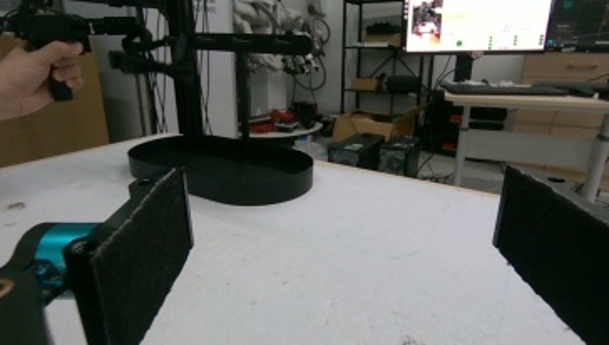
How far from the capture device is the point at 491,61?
2.723 m

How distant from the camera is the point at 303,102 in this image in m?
3.361

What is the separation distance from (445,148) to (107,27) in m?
2.717

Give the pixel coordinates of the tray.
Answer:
(226, 175)

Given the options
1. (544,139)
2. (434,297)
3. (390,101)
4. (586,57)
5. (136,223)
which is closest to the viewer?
(136,223)

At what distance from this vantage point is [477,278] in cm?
29.0

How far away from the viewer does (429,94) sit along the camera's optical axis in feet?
9.599

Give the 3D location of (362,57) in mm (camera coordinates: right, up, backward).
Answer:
(539, 1069, -3385)

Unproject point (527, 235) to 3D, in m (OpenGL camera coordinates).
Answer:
(0.054, -0.015, -0.088)

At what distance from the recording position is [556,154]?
1.674 metres

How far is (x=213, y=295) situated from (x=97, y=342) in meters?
0.220

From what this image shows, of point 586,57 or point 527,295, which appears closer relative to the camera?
point 527,295

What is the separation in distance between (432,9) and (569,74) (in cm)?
105.5

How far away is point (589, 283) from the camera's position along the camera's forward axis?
71 mm

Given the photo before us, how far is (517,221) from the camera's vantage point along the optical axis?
9.2 centimetres

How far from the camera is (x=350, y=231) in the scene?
364 mm

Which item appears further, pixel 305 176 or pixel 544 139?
pixel 544 139

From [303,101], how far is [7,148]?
2.505 meters
